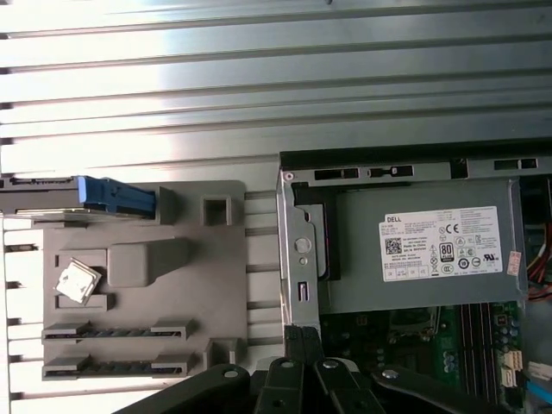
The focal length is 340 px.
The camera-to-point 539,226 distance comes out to 33.6 cm.
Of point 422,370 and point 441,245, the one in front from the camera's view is point 441,245.
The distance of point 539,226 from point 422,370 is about 18.7 cm.
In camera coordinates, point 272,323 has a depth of 37.1 cm.
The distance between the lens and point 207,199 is 33.3 cm.
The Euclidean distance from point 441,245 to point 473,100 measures 25.3 cm.
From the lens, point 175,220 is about 36.8 cm away.
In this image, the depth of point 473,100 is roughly 38.4 cm.
